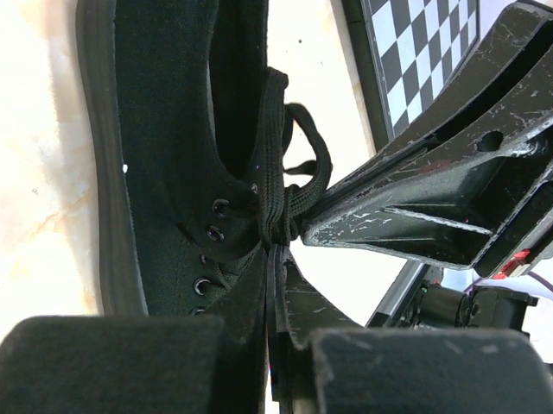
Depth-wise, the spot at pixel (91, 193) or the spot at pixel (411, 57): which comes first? The spot at pixel (91, 193), I think.
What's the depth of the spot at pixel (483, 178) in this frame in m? It's 0.156 m away.
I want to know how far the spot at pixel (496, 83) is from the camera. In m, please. It's about 0.141 m away.
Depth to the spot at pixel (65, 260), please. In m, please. The depth is 0.170 m.
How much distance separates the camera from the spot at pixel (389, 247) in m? It's 0.169 m away.
